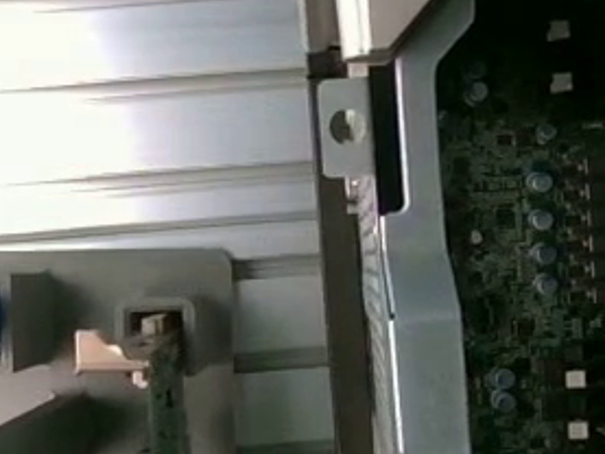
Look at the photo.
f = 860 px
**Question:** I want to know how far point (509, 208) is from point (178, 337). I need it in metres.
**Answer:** About 0.140 metres

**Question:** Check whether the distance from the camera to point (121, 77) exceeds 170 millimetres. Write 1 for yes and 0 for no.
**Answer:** 1

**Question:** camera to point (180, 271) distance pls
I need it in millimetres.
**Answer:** About 365 millimetres

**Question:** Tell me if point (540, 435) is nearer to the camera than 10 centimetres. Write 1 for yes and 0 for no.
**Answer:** 0

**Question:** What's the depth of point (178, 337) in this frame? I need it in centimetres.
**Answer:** About 32.4 centimetres

